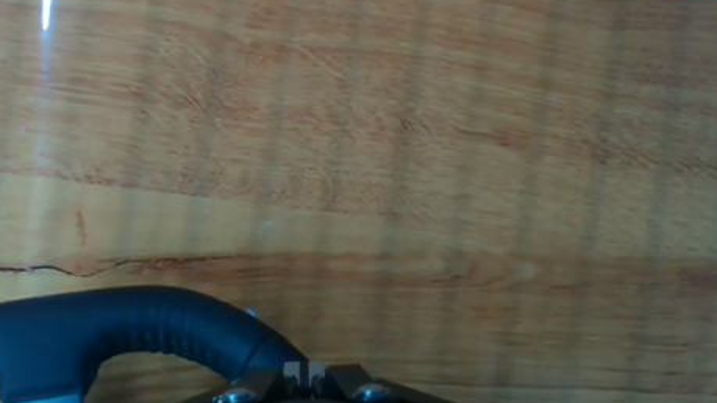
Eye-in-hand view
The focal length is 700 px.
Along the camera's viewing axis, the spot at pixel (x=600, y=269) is 0.444 m out.
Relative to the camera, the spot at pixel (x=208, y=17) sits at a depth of 0.419 m.
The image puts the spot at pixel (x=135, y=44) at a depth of 0.415 m.
